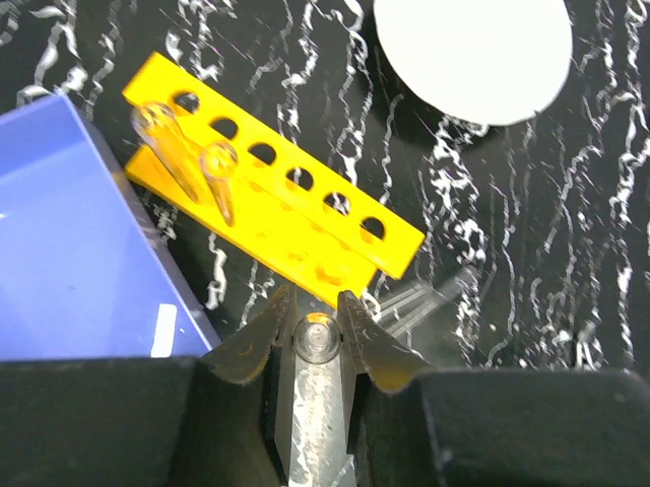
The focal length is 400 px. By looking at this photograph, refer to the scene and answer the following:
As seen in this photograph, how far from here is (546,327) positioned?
40.5 centimetres

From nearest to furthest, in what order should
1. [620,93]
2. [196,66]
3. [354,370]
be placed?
[354,370] < [196,66] < [620,93]

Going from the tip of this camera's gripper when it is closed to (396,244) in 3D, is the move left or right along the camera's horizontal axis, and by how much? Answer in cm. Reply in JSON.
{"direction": "right", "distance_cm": 5.3}

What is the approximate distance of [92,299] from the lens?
32.6 centimetres

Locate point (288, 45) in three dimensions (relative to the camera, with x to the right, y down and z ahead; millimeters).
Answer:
(-37, -198, 385)

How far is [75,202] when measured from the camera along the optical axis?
0.331 meters

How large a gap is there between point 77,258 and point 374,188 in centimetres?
26.9

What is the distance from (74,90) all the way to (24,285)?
0.565 feet

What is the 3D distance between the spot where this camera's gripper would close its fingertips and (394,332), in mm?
243

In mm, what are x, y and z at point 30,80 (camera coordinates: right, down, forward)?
(-255, -144, 338)

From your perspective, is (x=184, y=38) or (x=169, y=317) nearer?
(x=169, y=317)

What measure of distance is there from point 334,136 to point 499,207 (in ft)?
0.609

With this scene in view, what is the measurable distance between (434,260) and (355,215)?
14.0 centimetres

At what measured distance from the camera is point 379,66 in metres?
0.401

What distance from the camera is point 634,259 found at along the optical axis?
435 mm

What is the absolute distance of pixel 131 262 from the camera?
33.4 centimetres

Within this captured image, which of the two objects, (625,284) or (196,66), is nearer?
(196,66)

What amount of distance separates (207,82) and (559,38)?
1.161 feet

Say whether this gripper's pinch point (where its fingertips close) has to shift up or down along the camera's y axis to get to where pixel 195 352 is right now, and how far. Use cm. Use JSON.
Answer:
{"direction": "down", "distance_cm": 7.1}

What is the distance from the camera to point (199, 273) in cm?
34.8

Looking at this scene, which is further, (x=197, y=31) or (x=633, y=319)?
(x=633, y=319)

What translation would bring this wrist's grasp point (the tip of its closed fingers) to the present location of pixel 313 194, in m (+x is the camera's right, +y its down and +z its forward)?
(-0.007, -0.057, 0.131)

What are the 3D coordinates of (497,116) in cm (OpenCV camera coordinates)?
(16.2, -12.4, 37.3)

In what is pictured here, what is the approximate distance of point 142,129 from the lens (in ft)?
0.569

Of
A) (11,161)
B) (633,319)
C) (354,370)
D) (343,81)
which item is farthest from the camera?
(633,319)

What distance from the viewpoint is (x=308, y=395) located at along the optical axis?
13.93 inches

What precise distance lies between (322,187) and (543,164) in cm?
28.2
